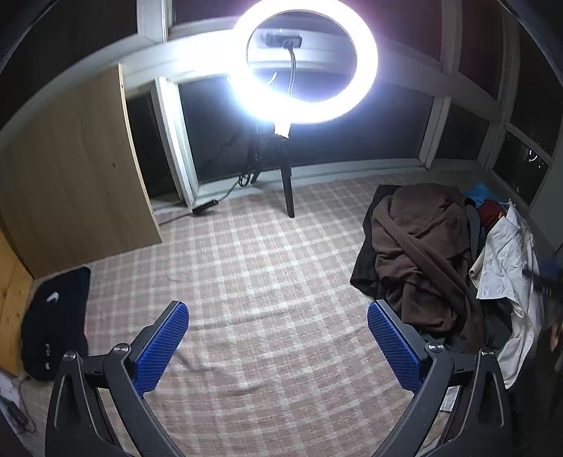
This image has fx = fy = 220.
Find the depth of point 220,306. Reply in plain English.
About 0.360 metres from the camera.
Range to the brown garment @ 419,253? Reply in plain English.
Approximately 0.313 metres.
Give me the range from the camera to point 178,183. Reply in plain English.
It's 0.506 metres away.
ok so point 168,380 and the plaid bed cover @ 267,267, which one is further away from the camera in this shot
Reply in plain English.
The plaid bed cover @ 267,267 is farther.
